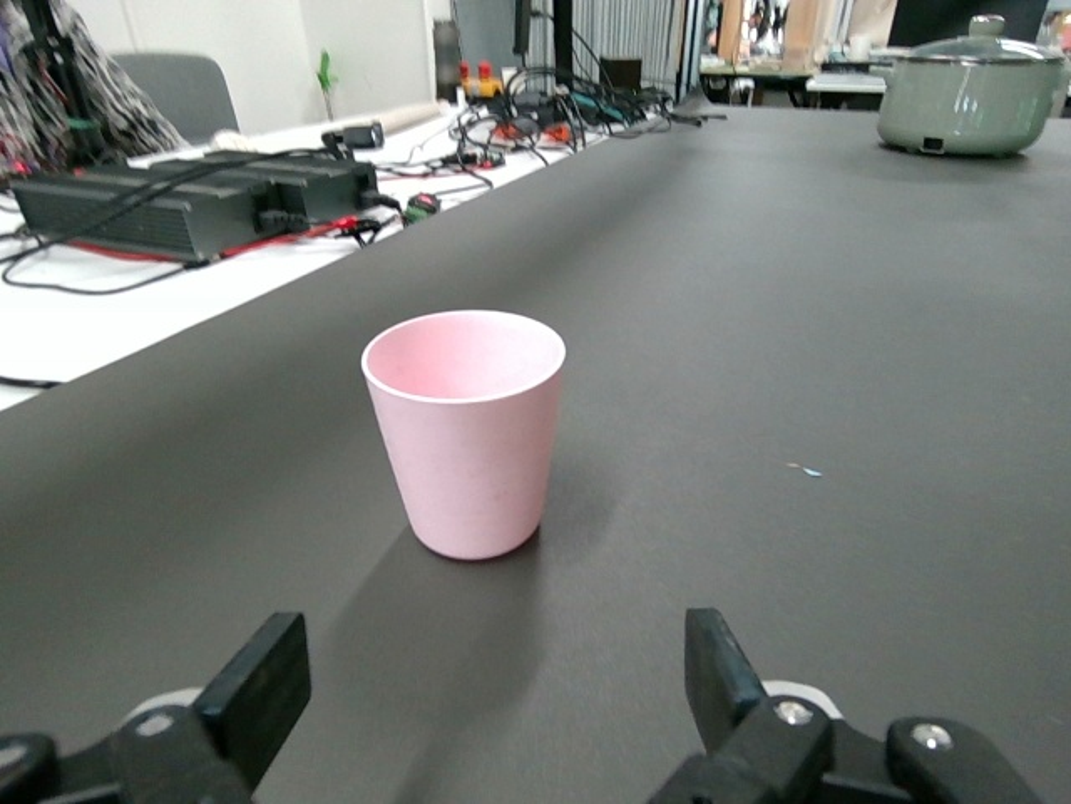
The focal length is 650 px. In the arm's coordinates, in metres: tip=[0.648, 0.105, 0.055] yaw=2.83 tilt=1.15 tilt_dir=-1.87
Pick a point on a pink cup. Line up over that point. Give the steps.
Pink cup: at (466, 381)
Where the gripper would land: (510, 767)
Offset right in the picture ~ -0.021 m
Offset up in the picture ~ 0.138 m
Picture right, in the arm's axes = (cos(yaw), sin(yaw)) = (cos(2.83), sin(2.83)) = (-0.952, 0.307)
Picture up, in the arm's axes = (-sin(yaw), cos(yaw)) = (-0.307, -0.952)
Move = offset right * picture right + offset up * picture up = -0.021 * (-0.952, 0.307) + 0.138 * (-0.307, -0.952) = (-0.022, -0.138) m
Goal = tip + move = (0.648, 0.105) + (-0.022, -0.138) = (0.626, -0.033) m
Length of the move = sqrt((-0.022)**2 + (-0.138)**2) = 0.140 m
Lined up before moving (within 0.02 m)? 0.140 >= 0.02, so no
